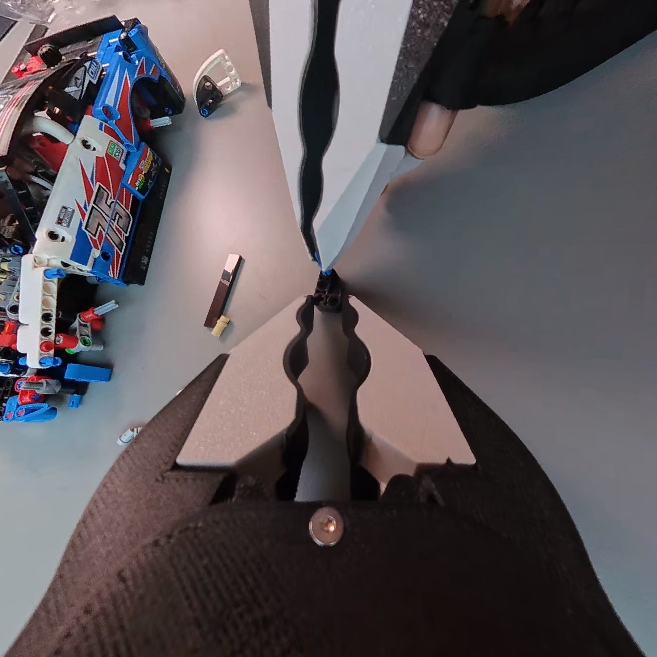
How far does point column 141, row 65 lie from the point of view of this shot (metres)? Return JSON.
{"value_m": 0.20}
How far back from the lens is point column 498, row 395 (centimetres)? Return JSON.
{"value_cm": 13}
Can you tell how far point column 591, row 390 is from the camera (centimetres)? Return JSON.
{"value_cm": 12}
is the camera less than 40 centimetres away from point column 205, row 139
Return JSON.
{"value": true}
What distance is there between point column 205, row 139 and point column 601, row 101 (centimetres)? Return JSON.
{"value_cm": 25}
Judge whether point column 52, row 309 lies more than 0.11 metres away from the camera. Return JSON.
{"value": true}
